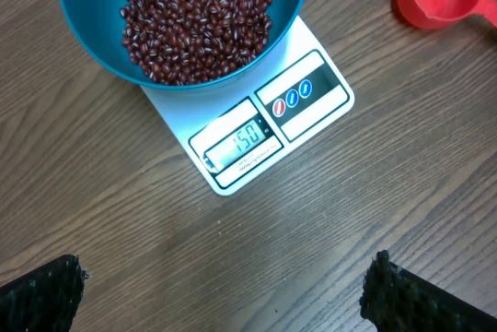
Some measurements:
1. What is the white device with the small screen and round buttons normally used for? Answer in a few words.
Weighing things
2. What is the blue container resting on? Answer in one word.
Scale
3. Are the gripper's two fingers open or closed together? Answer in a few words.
Open, spread apart
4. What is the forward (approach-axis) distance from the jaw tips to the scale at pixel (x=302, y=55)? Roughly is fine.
0.21 m
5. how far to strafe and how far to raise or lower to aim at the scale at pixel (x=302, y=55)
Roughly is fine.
right: 0.07 m, up: 0.04 m
